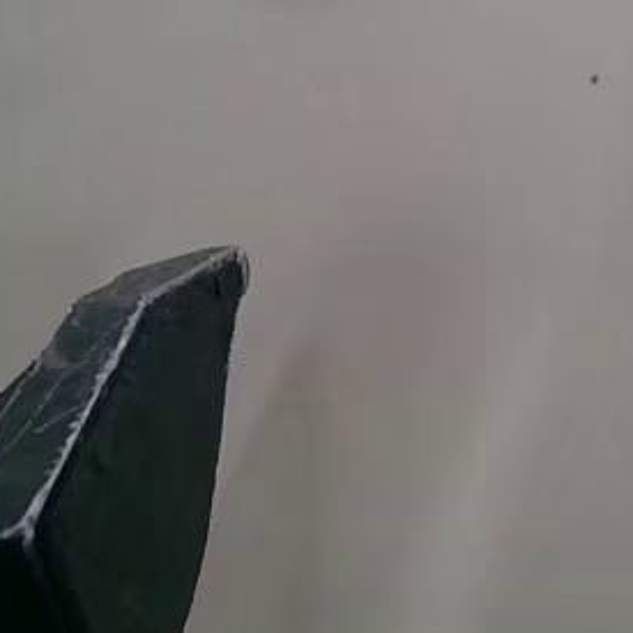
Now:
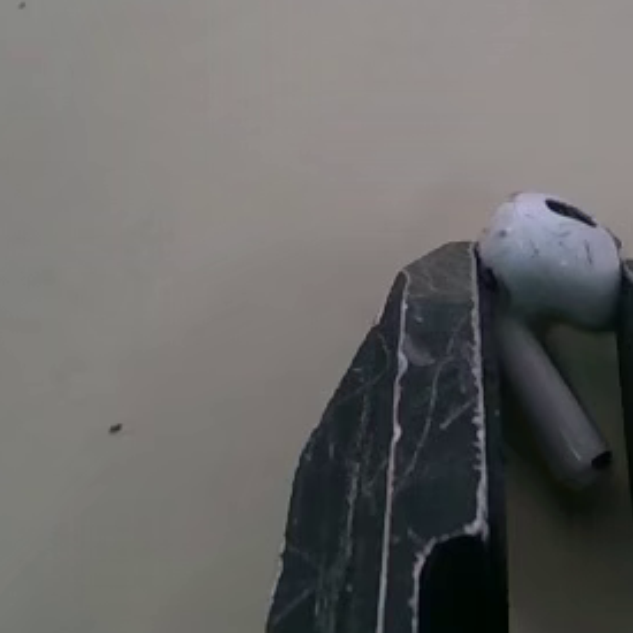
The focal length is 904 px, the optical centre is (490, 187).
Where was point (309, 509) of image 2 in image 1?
on the gripper
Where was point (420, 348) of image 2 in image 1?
on the gripper
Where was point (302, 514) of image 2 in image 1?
on the gripper
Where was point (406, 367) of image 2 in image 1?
on the gripper
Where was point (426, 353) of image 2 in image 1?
on the gripper
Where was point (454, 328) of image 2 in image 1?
on the gripper
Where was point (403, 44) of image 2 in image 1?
out of view
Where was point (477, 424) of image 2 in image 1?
on the gripper
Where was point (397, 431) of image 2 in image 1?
on the gripper
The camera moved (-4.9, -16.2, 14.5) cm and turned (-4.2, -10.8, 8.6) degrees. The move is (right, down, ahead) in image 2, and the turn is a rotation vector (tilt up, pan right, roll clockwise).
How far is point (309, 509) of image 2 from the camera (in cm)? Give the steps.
In image 1: it moves with the camera, so can't triangulate
Depth ≈ 6.1 cm
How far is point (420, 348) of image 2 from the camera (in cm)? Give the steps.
In image 1: it moves with the camera, so can't triangulate
Depth ≈ 7.4 cm
